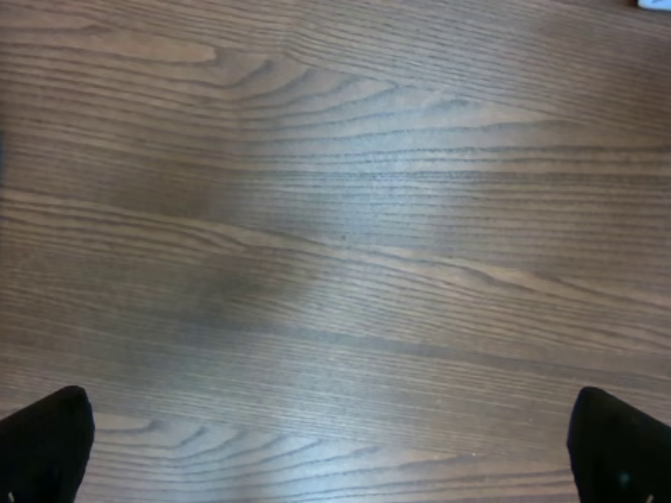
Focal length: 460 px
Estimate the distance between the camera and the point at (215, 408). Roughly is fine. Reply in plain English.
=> It's roughly 14 inches from the lens.
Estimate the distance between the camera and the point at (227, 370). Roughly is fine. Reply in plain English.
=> It's roughly 14 inches from the lens.
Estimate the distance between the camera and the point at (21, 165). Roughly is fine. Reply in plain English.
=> It's roughly 12 inches from the lens.
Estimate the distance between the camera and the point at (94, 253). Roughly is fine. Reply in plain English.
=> It's roughly 13 inches from the lens.
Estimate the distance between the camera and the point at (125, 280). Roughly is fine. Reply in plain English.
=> It's roughly 13 inches from the lens.
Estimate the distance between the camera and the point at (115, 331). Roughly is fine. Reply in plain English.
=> It's roughly 13 inches from the lens.
